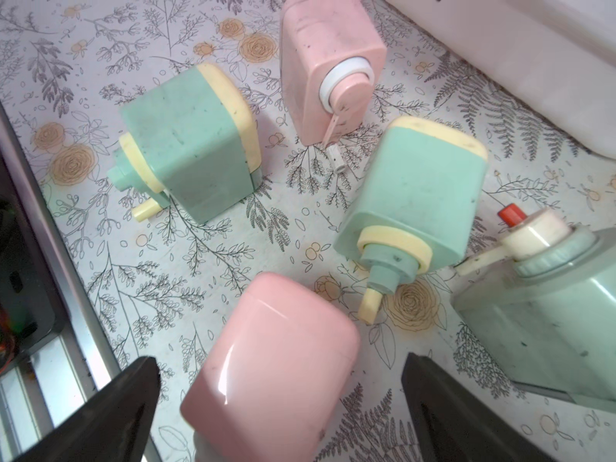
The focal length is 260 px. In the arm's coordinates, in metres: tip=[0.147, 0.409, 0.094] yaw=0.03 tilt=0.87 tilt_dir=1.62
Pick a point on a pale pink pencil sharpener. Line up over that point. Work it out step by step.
Pale pink pencil sharpener: pixel (259, 401)
Going straight down, the gripper lands at: (281, 373)
Gap right in the image ≈ -0.008 m
Gap up in the image ≈ -0.009 m
Image right, in the arm's axes = (cos(yaw), sin(yaw)) = (cos(0.03), sin(0.03)) = (1.000, 0.030)
Image up, in the arm's axes = (-sin(yaw), cos(yaw)) = (-0.030, 1.000)
Move = gap right × image right + gap up × image up = -0.008 × (1.000, 0.030) + (-0.009) × (-0.030, 1.000) = (-0.008, -0.009) m
Goal = tip + move = (0.147, 0.409) + (-0.008, -0.009) = (0.139, 0.400) m
Distance to move = √((-0.008)² + (-0.009)²) = 0.012 m
Lined up before the move (within 0.02 m)? 0.012 < 0.02, so yes
